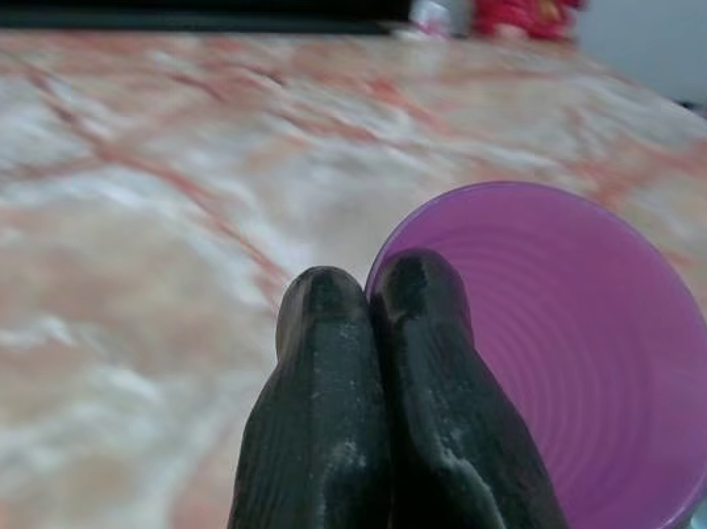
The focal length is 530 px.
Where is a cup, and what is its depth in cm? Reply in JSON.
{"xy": [586, 370], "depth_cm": 13.2}
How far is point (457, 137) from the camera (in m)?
0.519
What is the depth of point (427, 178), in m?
0.446
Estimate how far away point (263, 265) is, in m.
0.340
